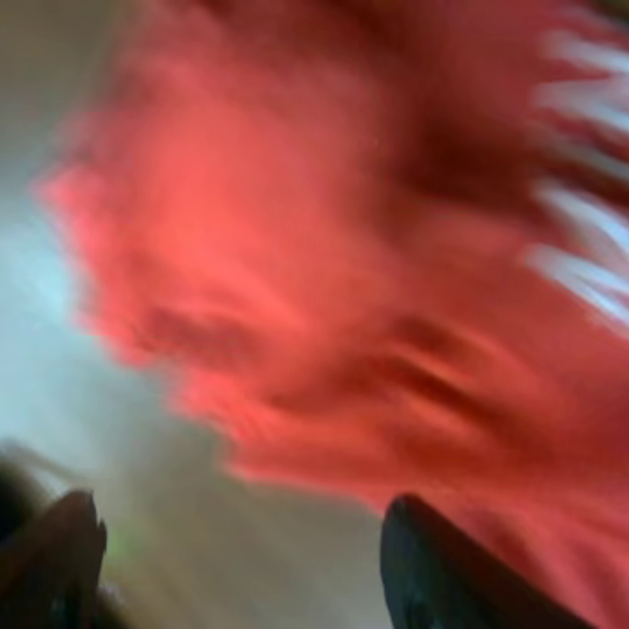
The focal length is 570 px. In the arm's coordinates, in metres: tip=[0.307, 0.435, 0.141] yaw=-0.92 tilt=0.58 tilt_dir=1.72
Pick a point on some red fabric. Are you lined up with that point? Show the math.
Red fabric: at (425, 297)
Where the gripper would land: (421, 361)
Offset right in the picture ≈ 0.000 m
Offset up in the picture ≈ 0.024 m
Picture right, in the arm's axes = (cos(yaw), sin(yaw)) = (cos(-0.92), sin(-0.92)) = (0.606, -0.796)
Picture up, in the arm's axes = (-sin(yaw), cos(yaw)) = (0.796, 0.606)
Move = offset right · picture right + offset up · picture up = 0.000 · (0.606, -0.796) + 0.024 · (0.796, 0.606) = (0.019, 0.015) m
Goal = tip + move = (0.307, 0.435) + (0.019, 0.015) = (0.326, 0.450) m
Length of the move = √(0.019² + 0.015²) = 0.024 m
Lined up (within 0.02 m)? 0.024 ≥ 0.02, so no
